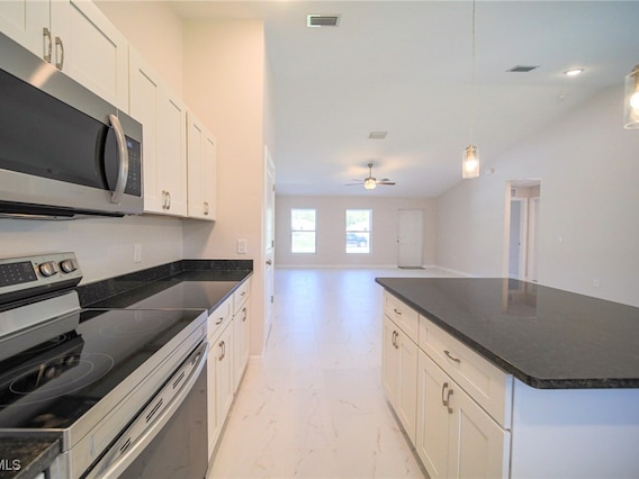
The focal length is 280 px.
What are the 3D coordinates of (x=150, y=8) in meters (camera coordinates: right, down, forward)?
(-1.29, -1.76, 2.08)

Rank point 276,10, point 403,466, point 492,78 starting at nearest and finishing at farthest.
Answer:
point 403,466
point 276,10
point 492,78

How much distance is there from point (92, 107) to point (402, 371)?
2039 mm

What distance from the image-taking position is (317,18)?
8.73 feet

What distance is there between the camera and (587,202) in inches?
190

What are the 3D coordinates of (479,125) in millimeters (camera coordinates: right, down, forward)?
(2970, -2139, 5493)

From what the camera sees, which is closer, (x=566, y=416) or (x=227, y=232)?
(x=566, y=416)

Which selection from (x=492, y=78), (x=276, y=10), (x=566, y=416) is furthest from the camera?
(x=492, y=78)

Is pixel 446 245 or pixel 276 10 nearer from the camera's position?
pixel 276 10

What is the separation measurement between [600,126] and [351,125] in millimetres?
3818

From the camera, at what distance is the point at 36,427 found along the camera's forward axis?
504mm

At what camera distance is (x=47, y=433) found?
50 cm

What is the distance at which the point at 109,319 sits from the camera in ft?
3.76

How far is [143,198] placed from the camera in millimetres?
1337

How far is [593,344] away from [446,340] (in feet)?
1.54

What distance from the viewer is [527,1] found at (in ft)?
8.55

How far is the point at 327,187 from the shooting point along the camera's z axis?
8.56m

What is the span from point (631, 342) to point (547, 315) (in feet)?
1.02

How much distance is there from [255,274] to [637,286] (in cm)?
516

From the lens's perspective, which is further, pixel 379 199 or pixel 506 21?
pixel 379 199

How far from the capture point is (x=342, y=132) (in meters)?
5.44

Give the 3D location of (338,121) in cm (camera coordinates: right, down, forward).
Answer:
(31, -211, 511)

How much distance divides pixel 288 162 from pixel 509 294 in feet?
18.3
